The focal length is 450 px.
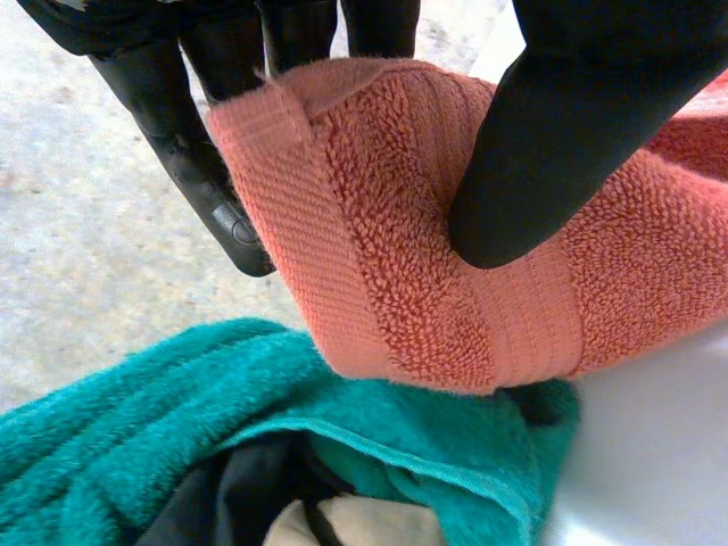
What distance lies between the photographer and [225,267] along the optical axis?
594 mm
